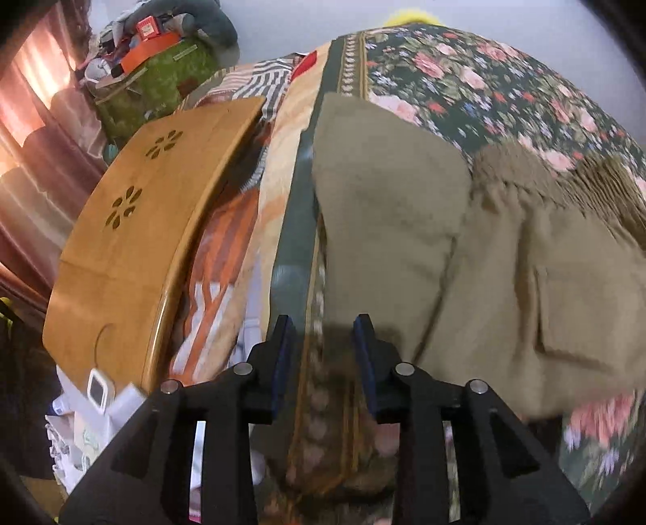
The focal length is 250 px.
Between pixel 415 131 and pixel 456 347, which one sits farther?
pixel 415 131

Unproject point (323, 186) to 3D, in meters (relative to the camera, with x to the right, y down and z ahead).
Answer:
(-0.001, -0.039, 0.127)

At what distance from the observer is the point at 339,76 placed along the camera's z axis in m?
0.26

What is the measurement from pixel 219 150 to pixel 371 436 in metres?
0.35

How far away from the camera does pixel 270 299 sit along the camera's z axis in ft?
0.50

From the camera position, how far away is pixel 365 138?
134 millimetres

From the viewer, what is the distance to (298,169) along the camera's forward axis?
0.19 m

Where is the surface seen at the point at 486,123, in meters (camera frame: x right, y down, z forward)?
(0.210, -0.177, 0.234)

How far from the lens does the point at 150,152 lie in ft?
1.05

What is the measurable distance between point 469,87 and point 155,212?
1.477 ft

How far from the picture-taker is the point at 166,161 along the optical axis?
0.976 feet

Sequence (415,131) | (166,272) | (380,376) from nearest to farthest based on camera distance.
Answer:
(380,376)
(415,131)
(166,272)

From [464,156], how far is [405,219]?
14.9cm

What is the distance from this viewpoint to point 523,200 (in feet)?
0.39

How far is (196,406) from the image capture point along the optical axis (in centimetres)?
5.7

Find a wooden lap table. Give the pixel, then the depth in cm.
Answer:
(141, 226), 24.5 cm

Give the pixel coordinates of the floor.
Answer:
[40, 496]

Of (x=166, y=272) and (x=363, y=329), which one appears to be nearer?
(x=363, y=329)

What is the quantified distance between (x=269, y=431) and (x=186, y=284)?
18.3 centimetres

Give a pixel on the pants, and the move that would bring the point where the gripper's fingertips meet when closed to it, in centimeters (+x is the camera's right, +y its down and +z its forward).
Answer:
(464, 250), offset (7.9, -4.0, -0.7)
